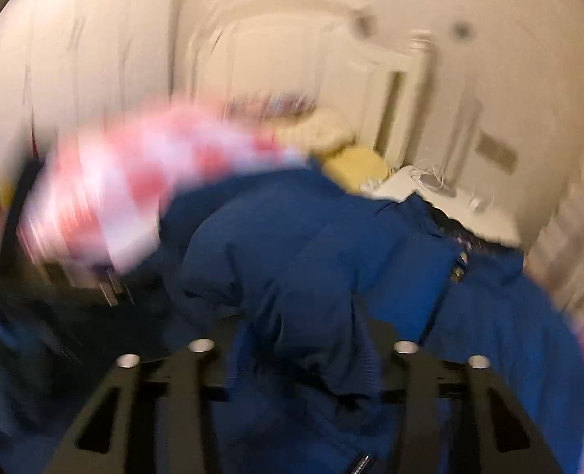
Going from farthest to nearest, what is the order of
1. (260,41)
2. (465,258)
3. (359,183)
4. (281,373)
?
(260,41)
(359,183)
(465,258)
(281,373)

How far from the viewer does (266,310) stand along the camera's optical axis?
118 mm

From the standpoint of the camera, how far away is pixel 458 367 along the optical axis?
6.2cm

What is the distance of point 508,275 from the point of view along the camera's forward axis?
219mm

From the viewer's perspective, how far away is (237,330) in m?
0.090

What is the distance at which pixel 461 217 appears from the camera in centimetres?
65.5

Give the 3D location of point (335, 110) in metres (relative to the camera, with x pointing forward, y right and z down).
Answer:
(0.999, 0.184, -0.556)

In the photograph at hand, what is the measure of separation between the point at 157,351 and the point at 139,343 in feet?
0.071

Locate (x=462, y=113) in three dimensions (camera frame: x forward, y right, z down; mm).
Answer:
(697, 628, -463)

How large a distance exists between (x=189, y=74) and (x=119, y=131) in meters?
1.478

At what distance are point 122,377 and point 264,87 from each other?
4.526ft

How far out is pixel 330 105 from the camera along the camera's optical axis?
39.35 inches

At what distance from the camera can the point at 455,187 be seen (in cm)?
82.7

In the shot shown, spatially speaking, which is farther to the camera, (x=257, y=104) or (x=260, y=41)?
(x=260, y=41)

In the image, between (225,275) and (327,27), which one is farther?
(327,27)

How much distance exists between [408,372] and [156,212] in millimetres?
322

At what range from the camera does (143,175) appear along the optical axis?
1.012 ft

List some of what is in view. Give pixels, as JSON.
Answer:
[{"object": "jacket", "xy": [383, 261]}]
